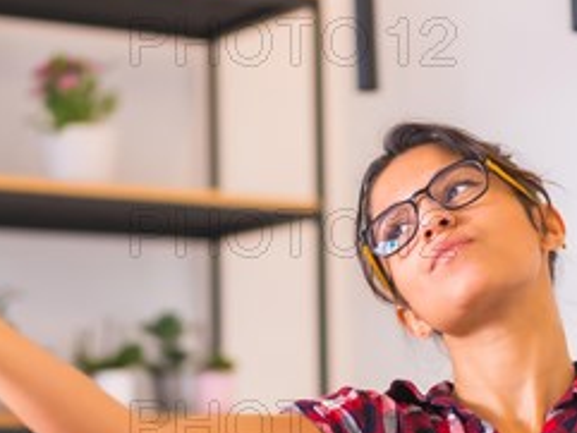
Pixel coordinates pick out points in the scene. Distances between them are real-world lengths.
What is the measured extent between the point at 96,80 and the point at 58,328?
0.60 m

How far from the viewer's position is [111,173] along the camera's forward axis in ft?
15.4

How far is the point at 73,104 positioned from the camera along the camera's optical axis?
4.63 m

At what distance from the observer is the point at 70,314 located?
479cm

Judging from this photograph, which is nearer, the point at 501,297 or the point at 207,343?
the point at 501,297

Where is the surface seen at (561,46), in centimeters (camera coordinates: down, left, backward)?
(-38, -61, -442)

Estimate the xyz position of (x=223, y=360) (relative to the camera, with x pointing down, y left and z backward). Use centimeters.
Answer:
(34, 15, -470)

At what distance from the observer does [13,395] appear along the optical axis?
1.55 metres

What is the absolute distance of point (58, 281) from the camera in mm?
4807

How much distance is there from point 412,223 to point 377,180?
106 mm

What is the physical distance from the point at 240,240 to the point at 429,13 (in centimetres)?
74

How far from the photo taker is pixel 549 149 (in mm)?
4405

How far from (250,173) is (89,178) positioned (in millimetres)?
589

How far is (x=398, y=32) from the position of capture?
4.99 meters

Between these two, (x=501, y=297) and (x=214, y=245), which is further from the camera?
(x=214, y=245)

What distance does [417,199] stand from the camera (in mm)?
1999

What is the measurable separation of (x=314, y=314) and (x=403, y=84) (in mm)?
634

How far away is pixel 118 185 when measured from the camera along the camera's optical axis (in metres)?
4.73

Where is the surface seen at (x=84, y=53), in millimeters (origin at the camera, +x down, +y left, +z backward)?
(-403, 504, -4958)

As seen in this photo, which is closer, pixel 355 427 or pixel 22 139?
pixel 355 427
